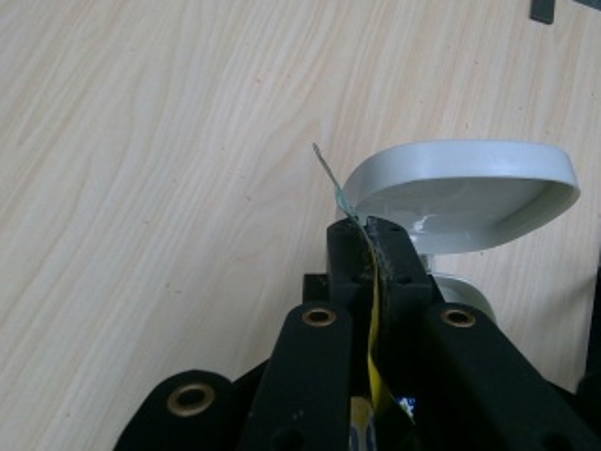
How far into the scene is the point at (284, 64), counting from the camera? 32.0 cm.
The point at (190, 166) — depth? 29.2 cm.
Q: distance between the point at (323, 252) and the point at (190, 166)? 11.2 cm.
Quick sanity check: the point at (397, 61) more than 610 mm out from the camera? No.
